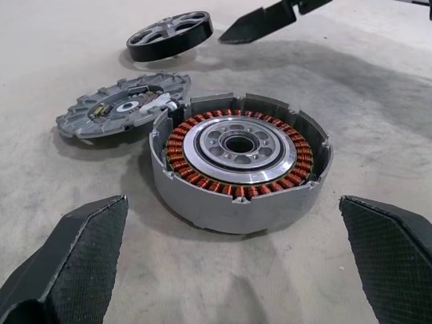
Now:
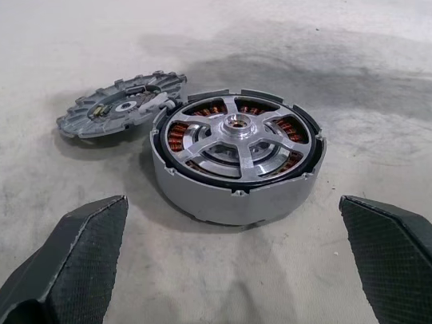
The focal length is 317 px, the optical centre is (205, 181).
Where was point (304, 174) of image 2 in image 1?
[309, 182]
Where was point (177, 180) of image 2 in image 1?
[176, 185]
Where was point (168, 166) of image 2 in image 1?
[166, 169]
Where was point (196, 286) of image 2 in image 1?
[192, 298]
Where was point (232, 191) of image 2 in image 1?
[233, 197]
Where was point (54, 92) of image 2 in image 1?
[55, 91]
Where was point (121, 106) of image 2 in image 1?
[123, 106]
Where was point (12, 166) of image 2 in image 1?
[7, 164]
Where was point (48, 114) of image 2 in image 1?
[48, 112]
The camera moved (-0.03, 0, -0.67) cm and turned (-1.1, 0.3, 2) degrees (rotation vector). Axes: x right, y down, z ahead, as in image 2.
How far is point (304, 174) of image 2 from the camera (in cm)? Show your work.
Same point in image 1: (309, 182)
Lens distortion: small
With the camera's turn undone = (309, 182) rotated by (1.1, -0.3, -2) degrees = (307, 172)
Parallax in x = 307 − 304 = 3 px, too small to triangulate
Estimated depth ≈ 14.2 cm
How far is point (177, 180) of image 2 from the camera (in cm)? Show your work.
Same point in image 1: (176, 185)
Lens distortion: small
With the camera's turn undone = (176, 185) rotated by (1.1, -0.3, -2) degrees = (174, 180)
Parallax in x = 174 − 177 = -3 px, too small to triangulate
Estimated depth ≈ 13.9 cm
